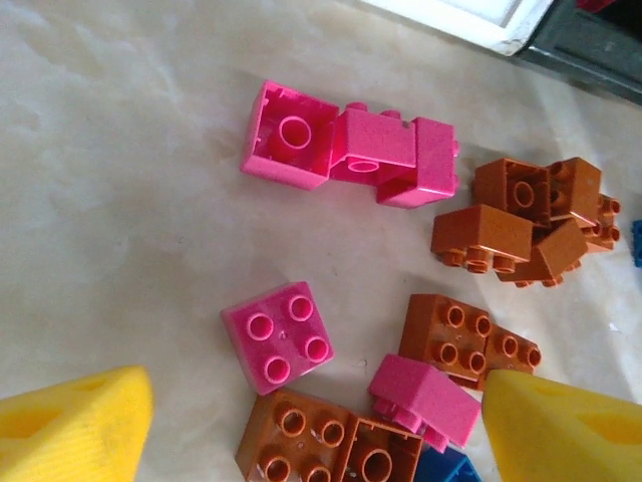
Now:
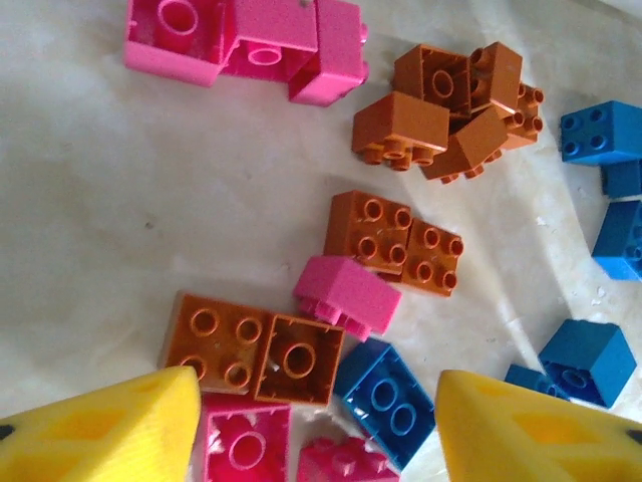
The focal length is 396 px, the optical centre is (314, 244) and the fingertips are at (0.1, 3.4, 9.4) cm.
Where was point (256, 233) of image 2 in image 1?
[338, 328]
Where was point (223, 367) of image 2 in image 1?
[304, 468]
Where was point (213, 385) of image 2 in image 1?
out of view
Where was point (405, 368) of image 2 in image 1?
[478, 480]
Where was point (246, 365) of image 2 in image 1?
[327, 469]
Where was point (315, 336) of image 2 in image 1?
[393, 443]
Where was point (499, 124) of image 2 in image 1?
[578, 235]
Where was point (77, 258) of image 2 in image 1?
[177, 344]
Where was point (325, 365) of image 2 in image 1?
[402, 474]
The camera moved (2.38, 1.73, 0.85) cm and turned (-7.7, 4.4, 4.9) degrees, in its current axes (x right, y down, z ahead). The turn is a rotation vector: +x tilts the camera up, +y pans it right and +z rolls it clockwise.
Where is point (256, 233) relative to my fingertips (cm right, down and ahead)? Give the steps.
Same point in image 1: (338, 328)
Lens distortion: small
Corrected for the turn = (338, 328) rotated by (7.7, -4.4, -4.9) degrees = (312, 273)
Disparity in x = 312 - 256 = 56 px
Pixels from centre = 312 - 314 = -2 px
Depth = (focal length * move right - pixels from centre * move ahead) / disparity = (396 * 2.38 - (-2) * 0.85) / 56 = (942.48 - (-1.7)) / 56 = 944.18 / 56 = 16.9 cm
Right of the camera = (x - centre x) * depth / focal length = (256 - 314) * 16.9 / 396 = -2.5 cm
Down from the camera = (y - centre y) * depth / focal length = (233 - 244) * 16.9 / 396 = -0.5 cm
Offset = (right, down, depth) - fingertips = (-2.5, -0.5, 16.9) - (0.1, 3.4, 9.4) = (-2.6, -3.9, 7.5) cm
Between the fingers? no
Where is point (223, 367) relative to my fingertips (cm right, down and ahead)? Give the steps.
Same point in image 1: (304, 468)
Lens distortion: small
Corrected for the turn = (304, 468) rotated by (7.7, -4.4, -4.9) degrees = (291, 404)
Disparity in x = 291 - 223 = 68 px
Pixels from centre = 291 - 314 = -23 px
Depth = (focal length * move right - pixels from centre * move ahead) / disparity = (396 * 2.38 - (-23) * 0.85) / 68 = (942.48 - (-19.55)) / 68 = 962.03 / 68 = 14.1 cm
Right of the camera = (x - centre x) * depth / focal length = (223 - 314) * 14.1 / 396 = -3.2 cm
Down from the camera = (y - centre y) * depth / focal length = (367 - 244) * 14.1 / 396 = 4.4 cm
Offset = (right, down, depth) - fingertips = (-3.2, 4.4, 14.1) - (0.1, 3.4, 9.4) = (-3.3, 1.0, 4.7) cm
Between the fingers? no
